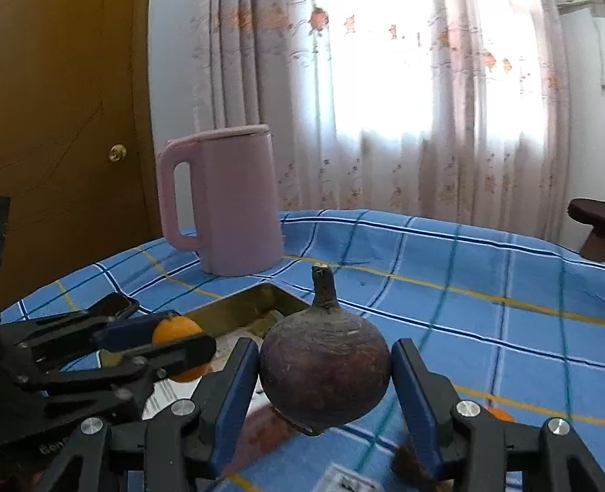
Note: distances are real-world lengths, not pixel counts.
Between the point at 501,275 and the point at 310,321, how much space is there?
34.3 centimetres

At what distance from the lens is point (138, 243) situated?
1.088 m

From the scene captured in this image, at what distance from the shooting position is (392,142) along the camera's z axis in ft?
4.063

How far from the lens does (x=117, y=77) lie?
87.5 cm

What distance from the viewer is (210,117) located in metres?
0.930

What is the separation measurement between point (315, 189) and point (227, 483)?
1061 millimetres

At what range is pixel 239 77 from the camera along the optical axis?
0.920 meters

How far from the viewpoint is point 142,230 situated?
1.086 metres

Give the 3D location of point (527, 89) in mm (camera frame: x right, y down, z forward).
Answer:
(1364, -997, 1457)

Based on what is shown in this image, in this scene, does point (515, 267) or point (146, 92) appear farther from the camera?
point (146, 92)

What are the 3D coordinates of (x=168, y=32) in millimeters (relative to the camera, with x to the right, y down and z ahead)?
(-464, -723, 847)

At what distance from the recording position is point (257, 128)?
431 mm

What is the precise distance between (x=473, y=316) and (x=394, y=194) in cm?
103.8

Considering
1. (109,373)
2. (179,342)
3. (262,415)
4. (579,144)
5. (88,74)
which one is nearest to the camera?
(109,373)

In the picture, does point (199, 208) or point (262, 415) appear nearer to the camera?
point (262, 415)

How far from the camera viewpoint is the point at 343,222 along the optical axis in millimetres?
510

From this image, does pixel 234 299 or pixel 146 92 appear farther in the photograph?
pixel 146 92

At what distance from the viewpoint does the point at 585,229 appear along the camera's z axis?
1.627m

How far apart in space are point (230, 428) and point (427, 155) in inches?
57.76

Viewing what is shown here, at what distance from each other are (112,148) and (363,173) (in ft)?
3.168

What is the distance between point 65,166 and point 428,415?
1.200 m

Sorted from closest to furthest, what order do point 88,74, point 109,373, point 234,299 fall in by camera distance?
point 109,373
point 234,299
point 88,74

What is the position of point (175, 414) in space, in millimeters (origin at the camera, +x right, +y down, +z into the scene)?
(-34, 43, 71)
